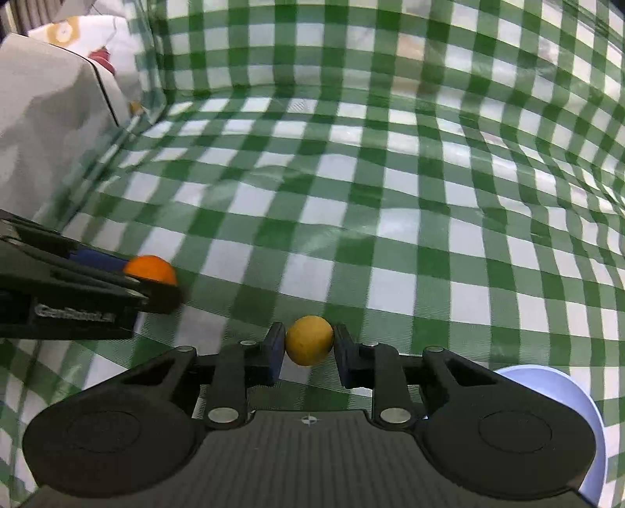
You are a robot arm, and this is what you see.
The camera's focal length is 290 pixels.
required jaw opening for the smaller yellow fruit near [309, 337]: 0.9 inches
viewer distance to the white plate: 5.3 inches
